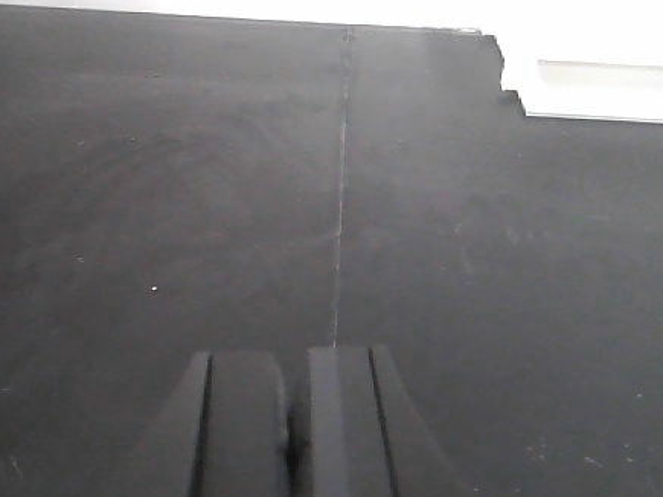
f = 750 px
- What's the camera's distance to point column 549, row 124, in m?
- approx. 0.571 m
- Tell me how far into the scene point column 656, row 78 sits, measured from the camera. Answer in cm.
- approx. 55.1 cm
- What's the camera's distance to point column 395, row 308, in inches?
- approx. 15.0 in
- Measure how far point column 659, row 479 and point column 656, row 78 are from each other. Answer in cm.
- approx. 33.9 cm
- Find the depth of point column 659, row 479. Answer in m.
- approx. 0.306 m
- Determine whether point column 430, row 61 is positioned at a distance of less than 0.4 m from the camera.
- no
